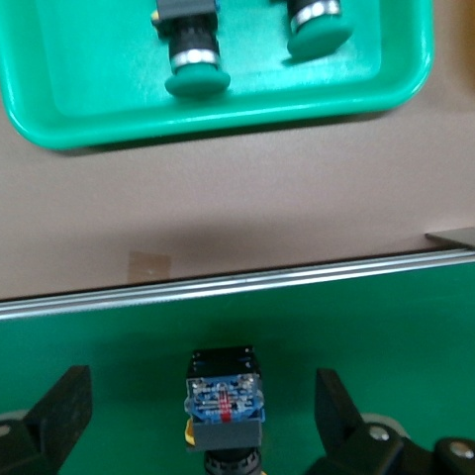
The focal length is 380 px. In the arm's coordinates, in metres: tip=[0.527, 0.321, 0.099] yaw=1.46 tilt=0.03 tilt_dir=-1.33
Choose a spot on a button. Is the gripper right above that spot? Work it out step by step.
Button: at (224, 402)
Going straight down, the gripper lands at: (208, 370)
Offset right in the image ≈ 0.007 m
Offset up in the image ≈ -0.011 m
Image right, in the arm's axes = (cos(yaw), sin(yaw)) = (cos(1.46), sin(1.46)) = (0.111, 0.994)
Image up, in the arm's axes = (-sin(yaw), cos(yaw)) = (-0.994, 0.111)
Move = offset right × image right + offset up × image up = 0.007 × (0.111, 0.994) + (-0.011) × (-0.994, 0.111) = (0.012, 0.006) m
Goal = tip + move = (0.527, 0.321) + (0.012, 0.006) = (0.539, 0.327) m
Length of the move = √(0.012² + 0.006²) = 0.013 m
Lined up (within 0.02 m)? 0.013 < 0.02, so yes
